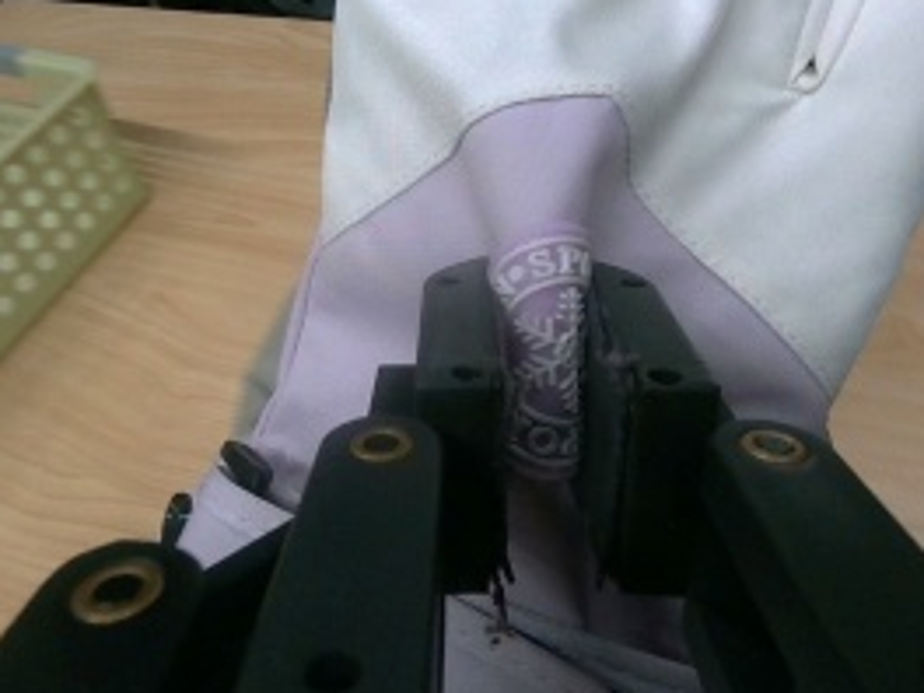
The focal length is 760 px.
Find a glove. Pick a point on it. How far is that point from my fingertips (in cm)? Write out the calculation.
Where the fingertips would meet: pixel (517, 337), depth ≈ 11.2 cm
Glove: pixel (656, 57), depth ≈ 11.2 cm
Forward = object depth - fingertip depth = 11.2 - 11.2 = 0.0 cm
Right of the fingertips ≈ 2.1 cm
Down from the fingertips ≈ -4.1 cm
Straight-line distance = √(forward² + right² + down²) = √(0.0² + 2.1² + (-4.1)²) = 4.6 cm
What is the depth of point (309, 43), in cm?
51.8
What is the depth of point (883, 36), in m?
0.119
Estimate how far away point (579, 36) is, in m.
0.109
